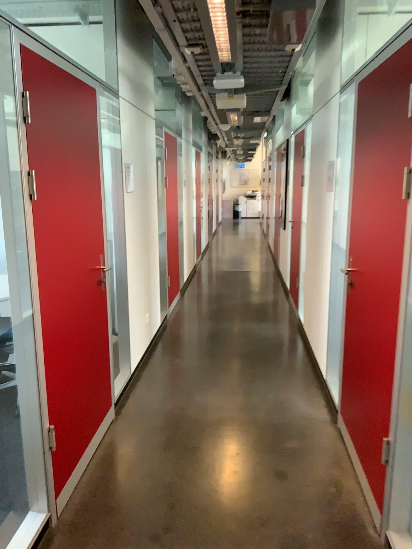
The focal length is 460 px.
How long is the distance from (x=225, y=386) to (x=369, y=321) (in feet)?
5.21

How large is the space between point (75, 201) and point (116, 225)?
0.84m

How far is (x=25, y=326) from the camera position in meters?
1.92

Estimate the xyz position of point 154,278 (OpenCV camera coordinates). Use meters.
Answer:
(-0.50, 0.10, 4.52)

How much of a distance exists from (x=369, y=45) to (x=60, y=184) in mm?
2020

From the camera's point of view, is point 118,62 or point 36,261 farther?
point 118,62

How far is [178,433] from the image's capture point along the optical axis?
9.55ft

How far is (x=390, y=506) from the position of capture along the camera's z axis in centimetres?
193

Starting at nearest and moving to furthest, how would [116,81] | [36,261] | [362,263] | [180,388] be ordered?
[36,261], [362,263], [116,81], [180,388]

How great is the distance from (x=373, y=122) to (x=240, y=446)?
196 cm

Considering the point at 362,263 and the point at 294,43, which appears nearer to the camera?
the point at 294,43

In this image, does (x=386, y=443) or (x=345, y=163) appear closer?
(x=386, y=443)

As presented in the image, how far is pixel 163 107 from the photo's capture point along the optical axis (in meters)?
4.75

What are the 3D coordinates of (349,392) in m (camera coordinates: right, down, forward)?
(0.84, 0.72, 2.64)

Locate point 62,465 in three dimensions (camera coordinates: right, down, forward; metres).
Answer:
(-0.70, 0.96, 2.23)

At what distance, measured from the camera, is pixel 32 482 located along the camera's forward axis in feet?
6.74

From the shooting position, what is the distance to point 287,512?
2.20m

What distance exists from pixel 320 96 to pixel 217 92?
2.75 ft

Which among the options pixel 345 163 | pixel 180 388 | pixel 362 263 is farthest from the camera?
pixel 180 388

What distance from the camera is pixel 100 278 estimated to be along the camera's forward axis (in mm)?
2760

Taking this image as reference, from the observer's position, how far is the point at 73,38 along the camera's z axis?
13.5 feet

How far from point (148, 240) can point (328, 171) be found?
5.60 ft

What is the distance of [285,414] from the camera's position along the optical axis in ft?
10.3
